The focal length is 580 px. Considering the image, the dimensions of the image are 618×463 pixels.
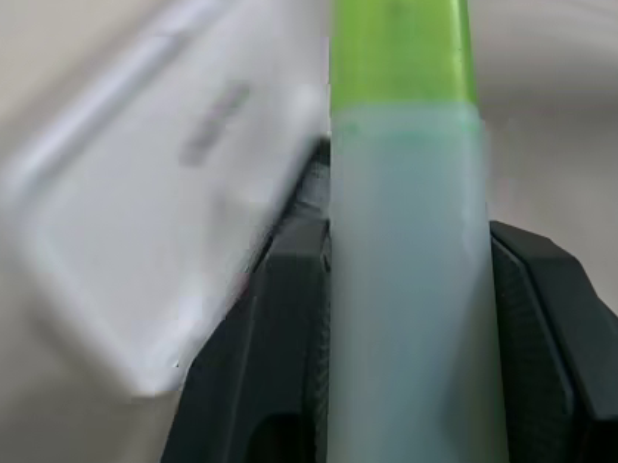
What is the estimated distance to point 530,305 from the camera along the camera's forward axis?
2.68 inches

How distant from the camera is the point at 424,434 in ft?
0.244

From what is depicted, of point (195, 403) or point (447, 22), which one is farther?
point (447, 22)

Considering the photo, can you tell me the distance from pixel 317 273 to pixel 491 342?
0.026m

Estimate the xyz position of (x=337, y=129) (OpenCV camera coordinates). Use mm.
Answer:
(5, -17, 96)

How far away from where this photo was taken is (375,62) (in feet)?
0.314

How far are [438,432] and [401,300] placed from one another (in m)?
0.018

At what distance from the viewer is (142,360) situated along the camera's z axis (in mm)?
180

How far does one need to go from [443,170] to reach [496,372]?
3.0 cm

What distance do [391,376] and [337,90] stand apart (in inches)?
1.92

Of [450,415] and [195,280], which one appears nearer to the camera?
[450,415]

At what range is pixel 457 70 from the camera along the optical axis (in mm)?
94

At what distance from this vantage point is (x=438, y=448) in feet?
0.242

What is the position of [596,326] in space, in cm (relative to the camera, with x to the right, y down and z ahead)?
(3.2, 1.1, 6.3)

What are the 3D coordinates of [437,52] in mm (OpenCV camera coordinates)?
(22, -30, 95)

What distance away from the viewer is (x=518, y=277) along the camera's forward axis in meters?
0.073

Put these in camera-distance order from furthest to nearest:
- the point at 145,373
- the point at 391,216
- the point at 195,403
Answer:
the point at 145,373, the point at 391,216, the point at 195,403

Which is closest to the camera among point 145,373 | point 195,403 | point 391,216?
point 195,403

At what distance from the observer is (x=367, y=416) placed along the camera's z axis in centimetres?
7.7

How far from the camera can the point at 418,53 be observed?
0.313 feet

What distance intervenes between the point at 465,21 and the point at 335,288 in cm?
5.4
